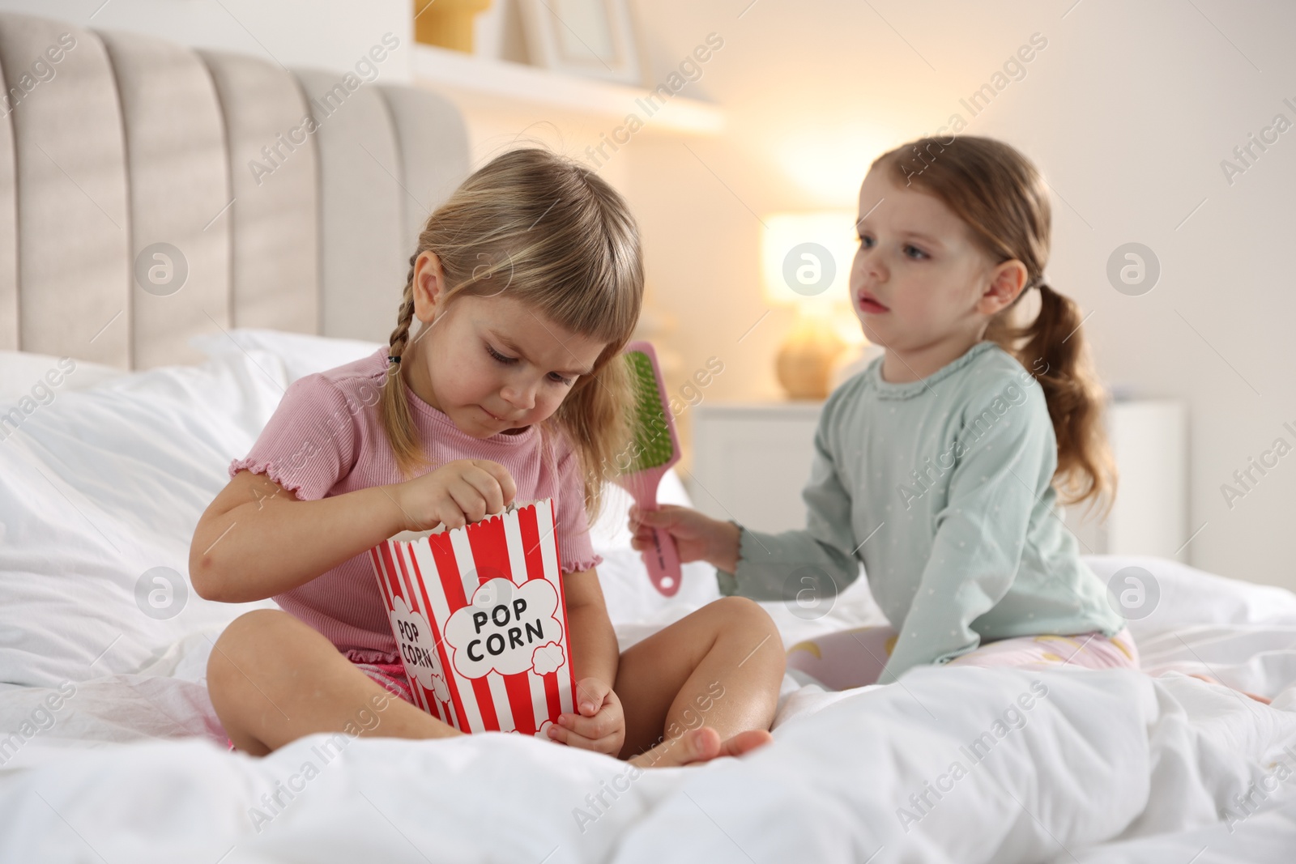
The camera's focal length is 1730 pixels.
Query: Checking: how far is the pink hairbrush at 652,459 from the striped popcorn bucket at 481,621? Report lengths in centimeters. A rough figure will do. Just the number.
Result: 42
Query: Determine whether the pink hairbrush is wider than 10 cm. True or false?
Result: false
Query: Not the length, the width: how wide is the striped popcorn bucket at 481,621? Report lengths in centimeters. A rough figure will do. Just the number.
Result: 13
